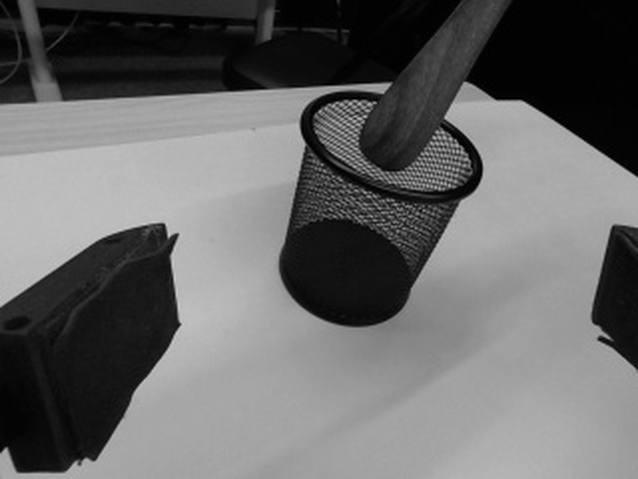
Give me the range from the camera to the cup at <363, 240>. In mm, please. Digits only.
201
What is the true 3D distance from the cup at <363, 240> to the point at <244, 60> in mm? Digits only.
885
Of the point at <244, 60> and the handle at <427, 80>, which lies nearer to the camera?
handle at <427, 80>
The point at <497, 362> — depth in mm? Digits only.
244
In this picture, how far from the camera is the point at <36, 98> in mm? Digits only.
1411
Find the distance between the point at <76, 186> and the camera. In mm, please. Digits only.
280
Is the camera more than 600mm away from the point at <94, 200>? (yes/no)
no
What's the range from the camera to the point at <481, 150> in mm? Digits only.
427
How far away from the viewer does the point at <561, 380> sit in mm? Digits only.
243
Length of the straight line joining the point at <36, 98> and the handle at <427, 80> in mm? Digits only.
1574
